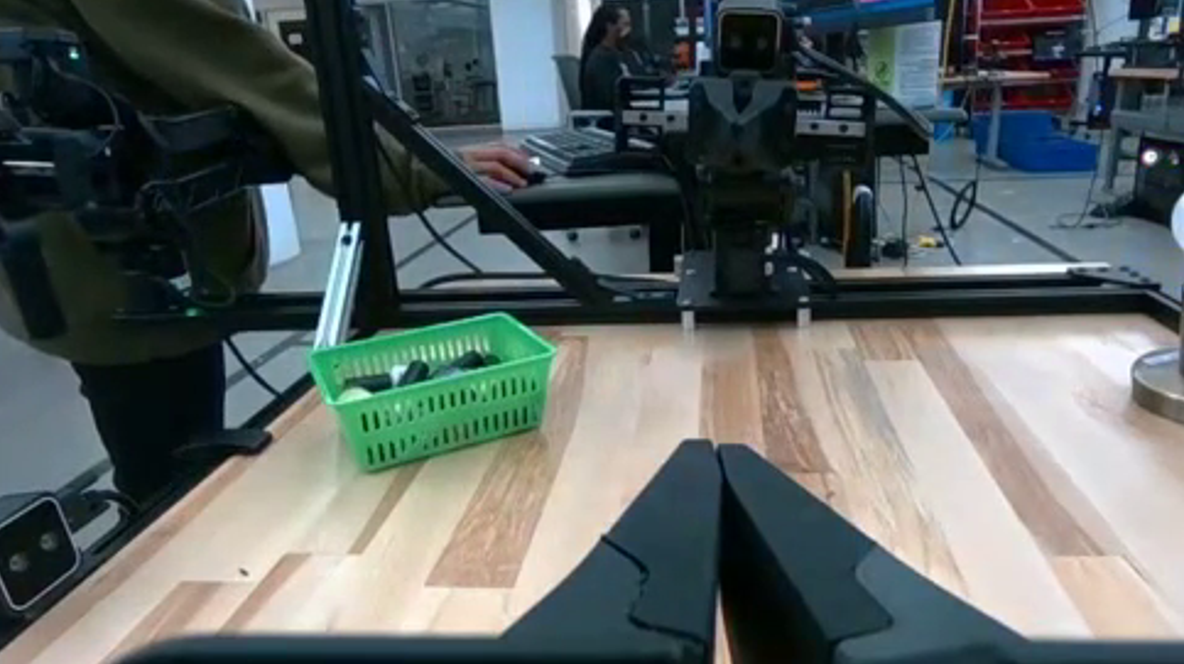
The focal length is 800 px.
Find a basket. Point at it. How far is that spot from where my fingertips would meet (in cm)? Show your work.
Where the fingertips would meet: at (718, 472), depth ≈ 10.9 cm
Basket: at (425, 420), depth ≈ 52.3 cm
Ahead = object depth - fingertip depth = 52.3 - 10.9 = 41.4 cm
Right of the fingertips ≈ -15.3 cm
Down from the fingertips ≈ 3.6 cm
Straight-line distance = √(ahead² + right² + down²) = √(41.4² + (-15.3)² + 3.6²) = 44.3 cm
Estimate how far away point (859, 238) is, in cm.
170.4
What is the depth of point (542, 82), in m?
4.90
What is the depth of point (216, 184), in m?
0.80
